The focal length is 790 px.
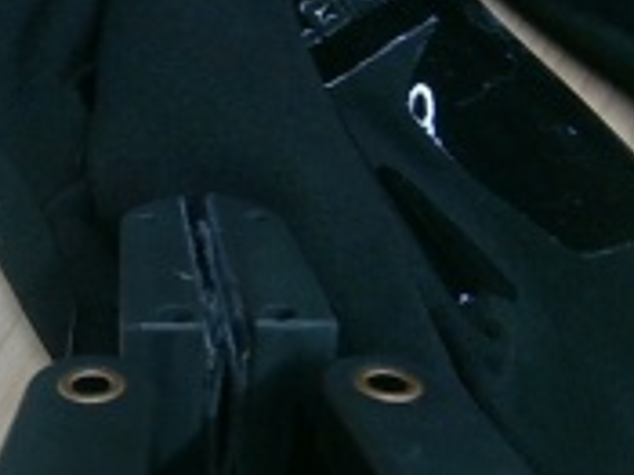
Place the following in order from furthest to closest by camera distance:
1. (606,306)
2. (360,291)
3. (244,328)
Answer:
(606,306)
(360,291)
(244,328)

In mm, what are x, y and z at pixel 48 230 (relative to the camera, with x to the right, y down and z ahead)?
(-34, -1, 95)

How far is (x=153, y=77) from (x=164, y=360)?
0.045 meters

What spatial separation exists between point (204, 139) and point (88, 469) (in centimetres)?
5.6

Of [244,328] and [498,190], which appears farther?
[498,190]

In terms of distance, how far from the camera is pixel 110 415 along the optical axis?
0.069m

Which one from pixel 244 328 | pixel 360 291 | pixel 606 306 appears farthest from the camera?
pixel 606 306

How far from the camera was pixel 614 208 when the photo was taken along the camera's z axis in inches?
5.44

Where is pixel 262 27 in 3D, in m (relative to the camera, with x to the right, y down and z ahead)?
(-0.009, -0.032, 0.123)

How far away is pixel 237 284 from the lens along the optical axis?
0.089m

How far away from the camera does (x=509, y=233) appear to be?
0.421ft

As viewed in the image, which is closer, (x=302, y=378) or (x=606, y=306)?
(x=302, y=378)

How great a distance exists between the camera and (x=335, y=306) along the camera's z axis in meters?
0.106

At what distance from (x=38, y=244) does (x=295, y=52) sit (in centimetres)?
5.1

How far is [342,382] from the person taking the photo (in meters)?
0.077

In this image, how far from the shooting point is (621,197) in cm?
14.0

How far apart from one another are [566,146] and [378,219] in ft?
0.139

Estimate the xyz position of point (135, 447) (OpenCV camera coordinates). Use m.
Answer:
(-0.015, 0.018, 0.065)

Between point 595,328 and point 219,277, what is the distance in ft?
0.208

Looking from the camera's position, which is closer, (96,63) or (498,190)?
(96,63)

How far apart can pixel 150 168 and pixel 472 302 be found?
0.050 m

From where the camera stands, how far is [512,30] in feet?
0.535

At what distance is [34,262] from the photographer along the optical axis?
93mm
